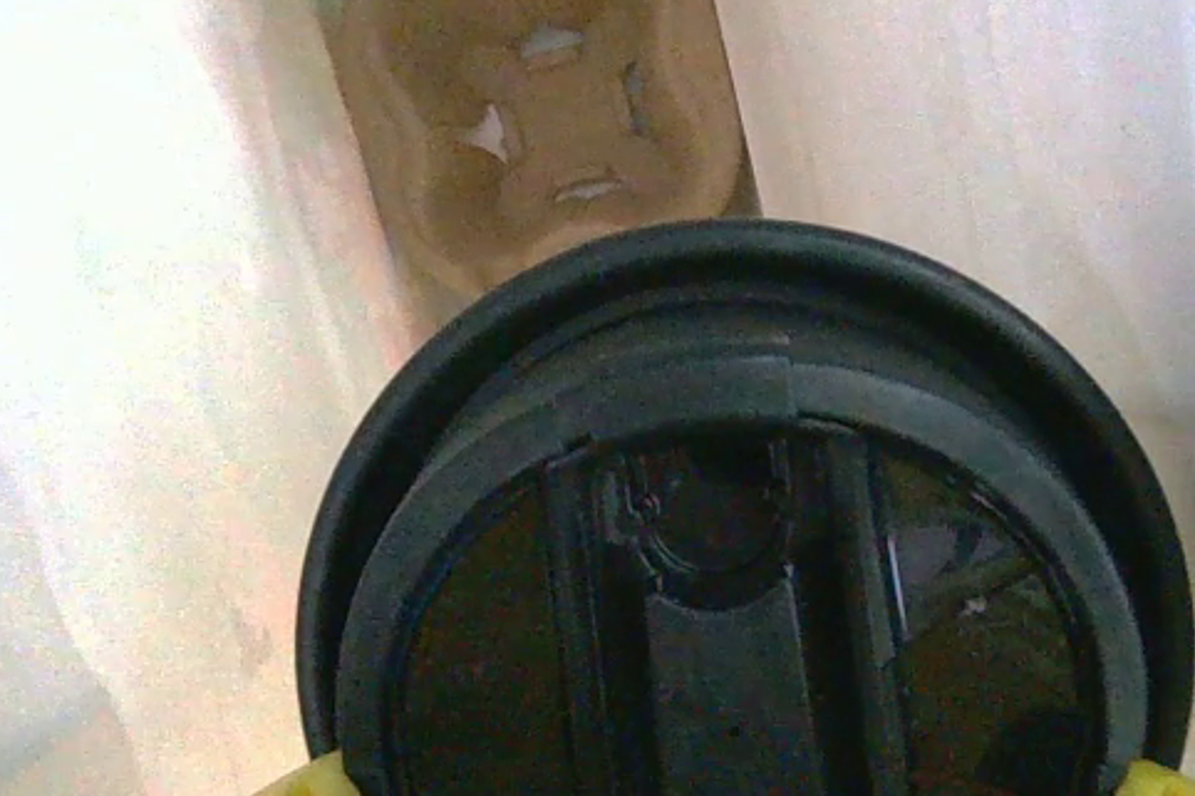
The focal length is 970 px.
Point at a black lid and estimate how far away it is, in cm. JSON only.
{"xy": [725, 611], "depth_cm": 7.9}
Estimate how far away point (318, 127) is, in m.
0.24
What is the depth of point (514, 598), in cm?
7.8
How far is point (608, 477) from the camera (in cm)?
7.6
